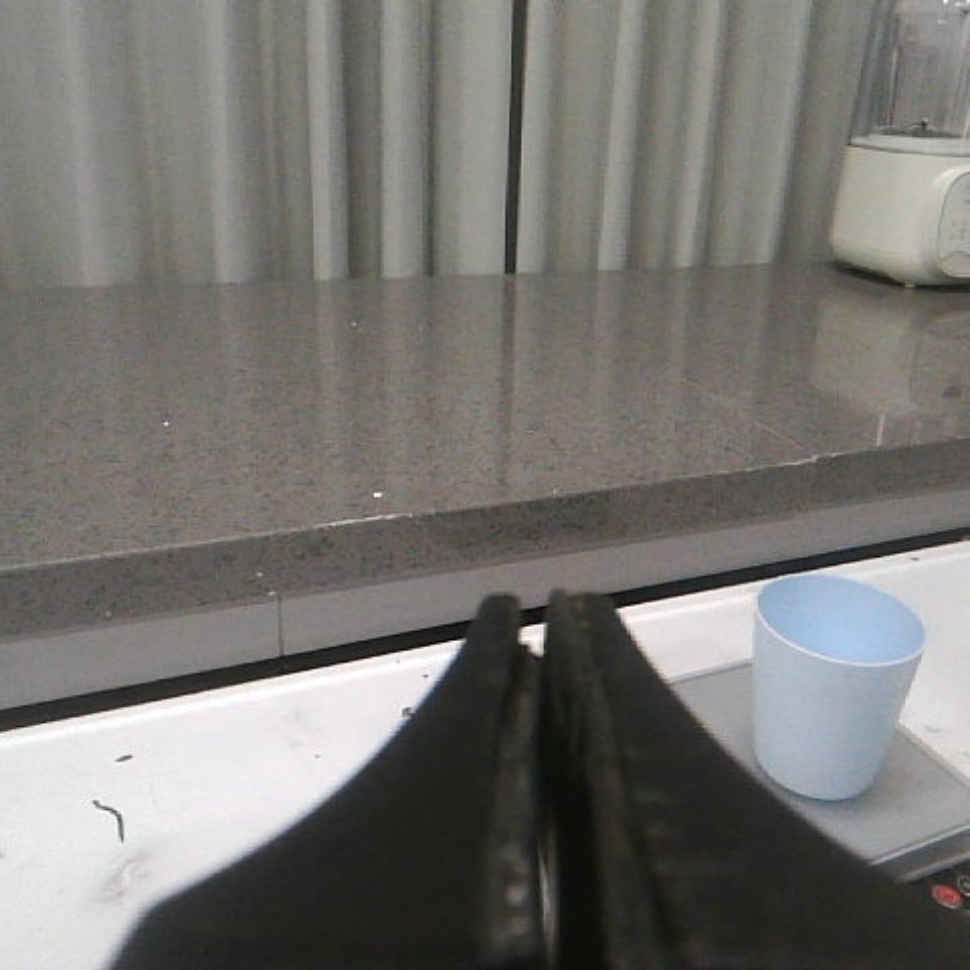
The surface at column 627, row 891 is 11.8 in above the table.
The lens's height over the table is 13.8 in.
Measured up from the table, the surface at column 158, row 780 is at 0.0 in.
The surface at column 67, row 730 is 0.0 in above the table.
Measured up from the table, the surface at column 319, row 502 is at 3.7 in.
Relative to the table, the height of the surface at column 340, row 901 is 12.0 in.
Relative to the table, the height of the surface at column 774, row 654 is 4.4 in.
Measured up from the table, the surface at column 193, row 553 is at 3.5 in.
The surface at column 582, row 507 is 3.3 in above the table.
